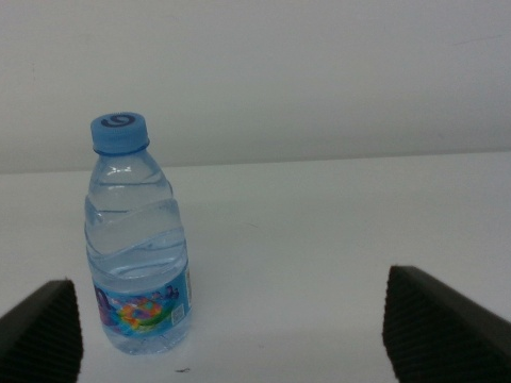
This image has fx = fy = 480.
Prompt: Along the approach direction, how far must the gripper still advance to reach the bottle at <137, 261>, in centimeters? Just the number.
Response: 15.9

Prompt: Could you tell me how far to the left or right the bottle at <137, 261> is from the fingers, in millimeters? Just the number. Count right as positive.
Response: -53

